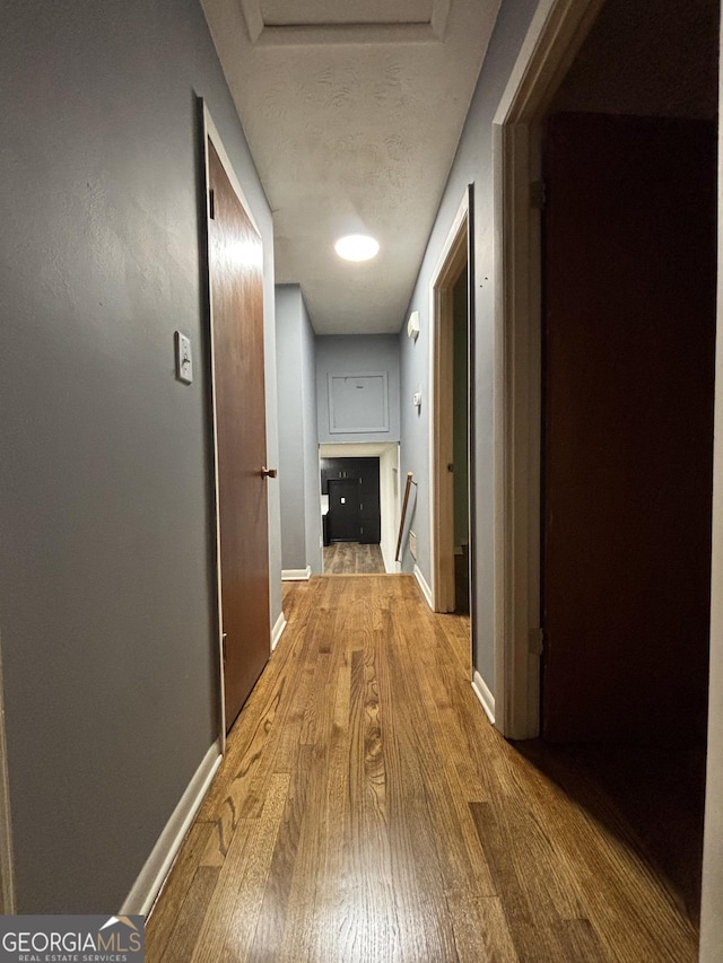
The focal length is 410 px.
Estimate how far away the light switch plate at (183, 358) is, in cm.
108.9
